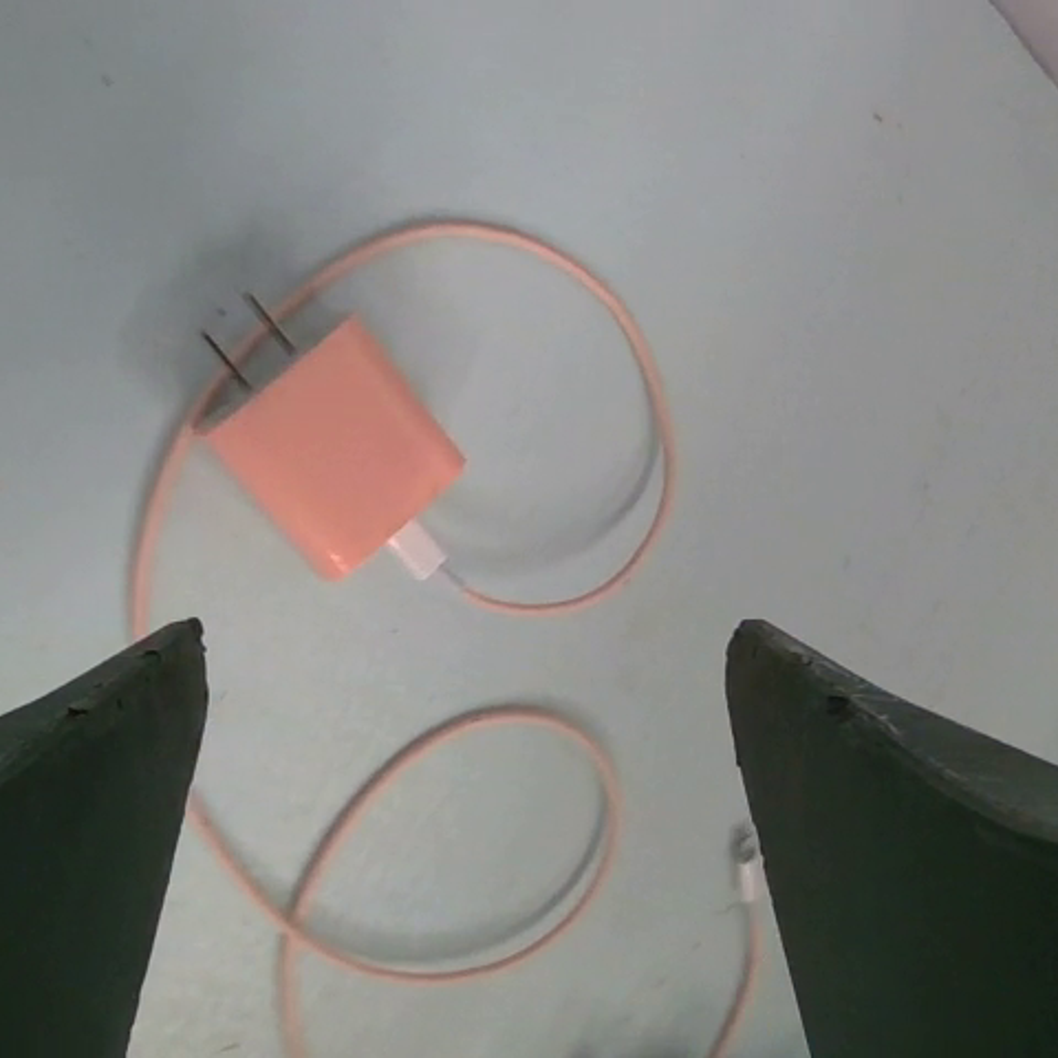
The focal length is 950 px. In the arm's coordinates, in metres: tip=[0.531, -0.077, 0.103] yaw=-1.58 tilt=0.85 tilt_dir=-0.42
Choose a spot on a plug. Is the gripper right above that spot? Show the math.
Plug: pixel (327, 439)
Spot straight below the gripper: (343, 586)
Offset right in the image ≈ -0.004 m
Offset up in the image ≈ 0.032 m
Image right, in the arm's axes = (cos(yaw), sin(yaw)) = (cos(-1.58), sin(-1.58)) = (-0.009, -1.000)
Image up, in the arm's axes = (-sin(yaw), cos(yaw)) = (1.000, -0.009)
Move = offset right × image right + offset up × image up = -0.004 × (-0.009, -1.000) + 0.032 × (1.000, -0.009) = (0.032, 0.004) m
New position = tip + move = (0.531, -0.077) + (0.032, 0.004) = (0.563, -0.073) m
Length of the move = √(0.032² + 0.004²) = 0.032 m
Lined up (within 0.02 m)? 0.032 ≥ 0.02, so no
